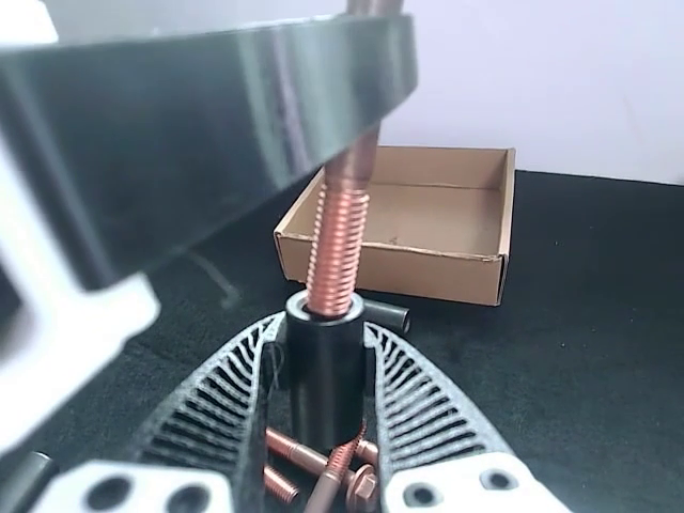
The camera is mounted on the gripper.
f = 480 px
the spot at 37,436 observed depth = 28cm
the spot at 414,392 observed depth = 10cm
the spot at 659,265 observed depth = 34cm
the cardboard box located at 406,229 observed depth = 42cm
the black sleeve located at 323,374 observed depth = 12cm
